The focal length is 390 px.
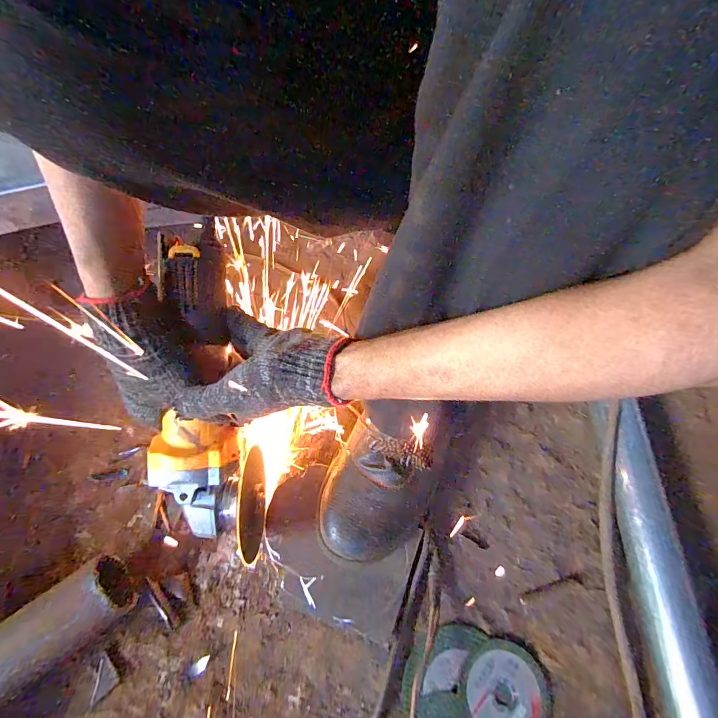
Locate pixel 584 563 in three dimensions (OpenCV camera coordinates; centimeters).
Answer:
(23.6, 21.5, 40.4)

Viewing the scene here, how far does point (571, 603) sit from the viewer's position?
38.9 centimetres

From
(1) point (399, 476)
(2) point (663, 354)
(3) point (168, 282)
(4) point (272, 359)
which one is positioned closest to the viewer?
(2) point (663, 354)

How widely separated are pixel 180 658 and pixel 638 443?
1.699 ft

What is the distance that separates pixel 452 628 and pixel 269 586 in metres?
0.189

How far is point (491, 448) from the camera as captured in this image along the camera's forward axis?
1.485 feet

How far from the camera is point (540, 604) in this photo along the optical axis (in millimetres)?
389

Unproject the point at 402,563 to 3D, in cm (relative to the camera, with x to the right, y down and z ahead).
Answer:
(4.4, 20.7, 39.2)

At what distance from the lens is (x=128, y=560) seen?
410 mm

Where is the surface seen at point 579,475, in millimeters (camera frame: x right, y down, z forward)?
(258, 136, 450)

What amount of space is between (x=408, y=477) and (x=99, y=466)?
0.364 m

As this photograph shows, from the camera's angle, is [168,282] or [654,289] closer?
[654,289]

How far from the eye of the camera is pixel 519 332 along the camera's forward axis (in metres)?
0.197

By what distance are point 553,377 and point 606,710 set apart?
0.382 m

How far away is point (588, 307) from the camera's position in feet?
0.604

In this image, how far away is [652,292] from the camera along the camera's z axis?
17.0 centimetres

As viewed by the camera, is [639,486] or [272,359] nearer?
[272,359]

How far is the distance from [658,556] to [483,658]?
0.198 meters

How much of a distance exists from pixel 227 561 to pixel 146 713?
0.143m

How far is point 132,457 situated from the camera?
1.524 ft

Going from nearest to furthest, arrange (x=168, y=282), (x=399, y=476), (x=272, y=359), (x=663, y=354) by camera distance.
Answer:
(x=663, y=354) < (x=272, y=359) < (x=168, y=282) < (x=399, y=476)

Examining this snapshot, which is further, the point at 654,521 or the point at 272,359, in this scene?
the point at 654,521

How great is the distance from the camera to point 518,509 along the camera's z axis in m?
0.425
